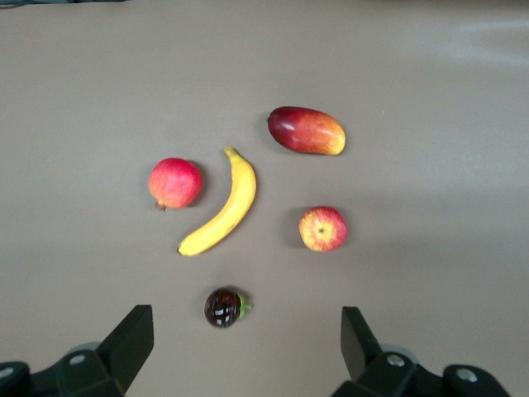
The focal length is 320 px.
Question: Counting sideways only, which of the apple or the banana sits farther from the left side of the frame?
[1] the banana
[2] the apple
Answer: 2

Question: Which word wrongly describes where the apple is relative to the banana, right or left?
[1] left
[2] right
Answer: 1

